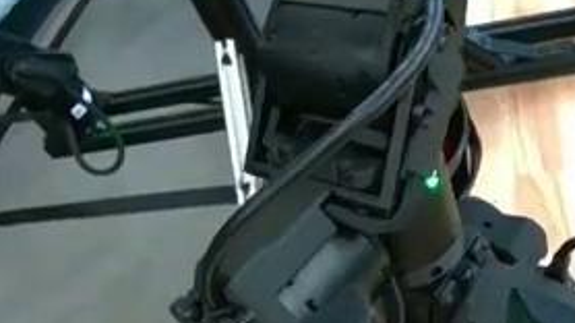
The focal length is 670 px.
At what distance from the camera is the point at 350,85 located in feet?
0.811

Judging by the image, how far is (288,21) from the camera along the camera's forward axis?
266 mm

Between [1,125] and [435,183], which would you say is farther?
[1,125]

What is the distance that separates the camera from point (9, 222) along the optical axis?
7.403ft

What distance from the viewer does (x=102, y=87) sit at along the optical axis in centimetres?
247.0

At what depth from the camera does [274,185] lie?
0.830 feet

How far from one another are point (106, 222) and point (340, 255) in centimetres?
189.8

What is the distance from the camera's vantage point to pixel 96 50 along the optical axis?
267.8 cm

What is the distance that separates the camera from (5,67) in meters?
0.686

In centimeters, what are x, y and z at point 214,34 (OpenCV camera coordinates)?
(-6.2, -11.3, 63.1)

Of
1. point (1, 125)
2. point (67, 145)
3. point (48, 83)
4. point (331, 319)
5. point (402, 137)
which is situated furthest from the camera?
point (1, 125)

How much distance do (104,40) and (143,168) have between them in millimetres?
755

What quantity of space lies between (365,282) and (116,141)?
1.852 feet

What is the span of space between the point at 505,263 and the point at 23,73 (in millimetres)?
525

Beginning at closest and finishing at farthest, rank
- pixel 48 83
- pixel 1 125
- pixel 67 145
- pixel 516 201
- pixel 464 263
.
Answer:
pixel 464 263 < pixel 516 201 < pixel 48 83 < pixel 67 145 < pixel 1 125

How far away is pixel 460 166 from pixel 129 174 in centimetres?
184.0

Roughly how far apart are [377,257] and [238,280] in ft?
0.183

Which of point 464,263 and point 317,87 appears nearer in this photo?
point 317,87

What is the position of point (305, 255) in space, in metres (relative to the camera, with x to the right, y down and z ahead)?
(0.007, 0.035, 0.248)

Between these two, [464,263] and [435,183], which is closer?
[435,183]

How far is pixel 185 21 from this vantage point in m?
2.564

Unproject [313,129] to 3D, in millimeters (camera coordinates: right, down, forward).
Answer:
(11, -13, 275)

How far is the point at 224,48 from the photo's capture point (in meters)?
0.636
